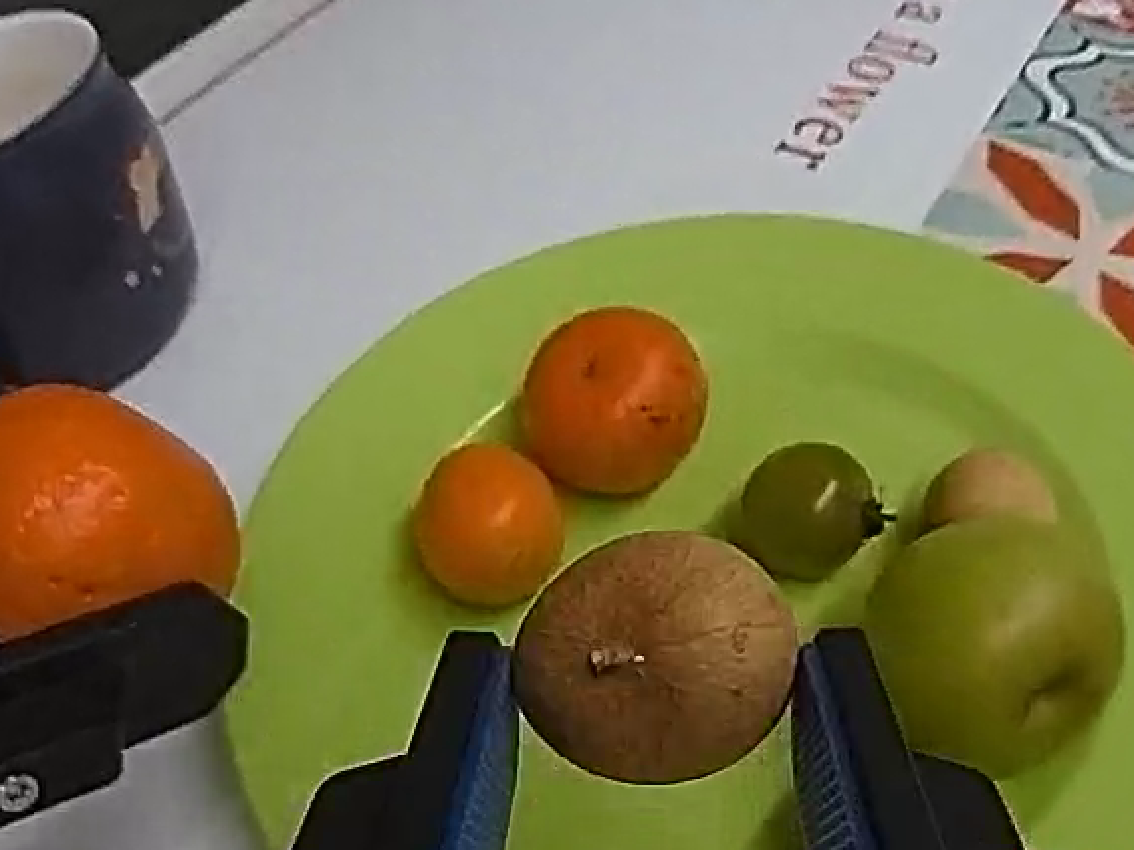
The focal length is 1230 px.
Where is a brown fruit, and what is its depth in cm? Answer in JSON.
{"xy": [657, 656], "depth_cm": 11.6}
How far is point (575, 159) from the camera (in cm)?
38.2
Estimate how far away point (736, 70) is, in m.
0.415
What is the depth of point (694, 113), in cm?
39.7
